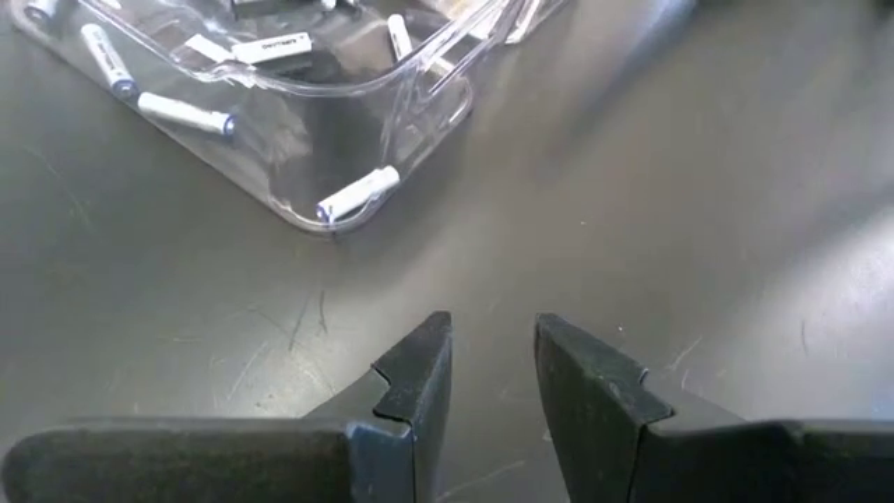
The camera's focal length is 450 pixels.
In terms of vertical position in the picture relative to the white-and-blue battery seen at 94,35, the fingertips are further down.
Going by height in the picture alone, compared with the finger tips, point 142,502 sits lower.
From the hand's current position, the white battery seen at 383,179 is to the left.
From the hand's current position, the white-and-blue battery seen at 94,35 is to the left.
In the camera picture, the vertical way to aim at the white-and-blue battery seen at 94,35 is up.
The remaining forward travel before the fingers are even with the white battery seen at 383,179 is 13.7 cm.
